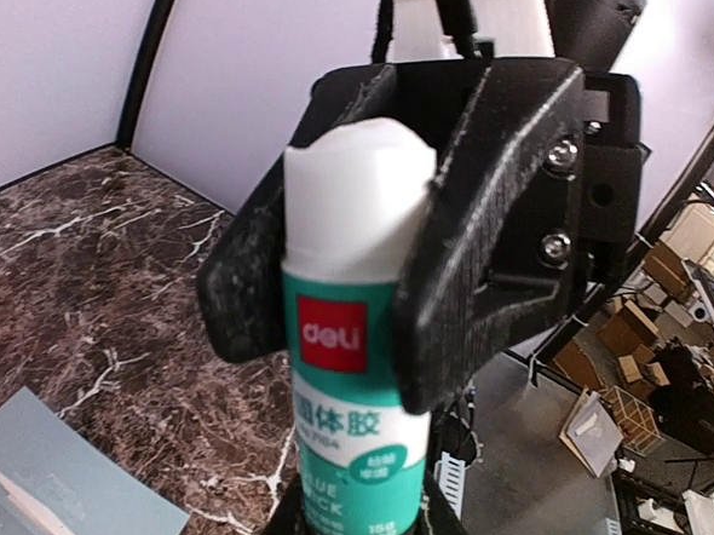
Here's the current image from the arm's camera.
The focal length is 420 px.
Work out how far the spot at (44, 104) is from the camera's viewpoint. Round it.
21 inches.
How far off is the spot at (597, 321) from whoever took this picture? Round it.
132 inches.
Please verify whether the lens is less than 26 inches from the spot at (132, 375). (Y/N)
Y.
Tell me the distance between the camera and the spot at (277, 494). Round it.
15 inches.
Give me the depth of the spot at (281, 64). Round it.
26 inches.
Tell me the distance from the viewpoint to the spot at (180, 493). Round it.
13 inches.
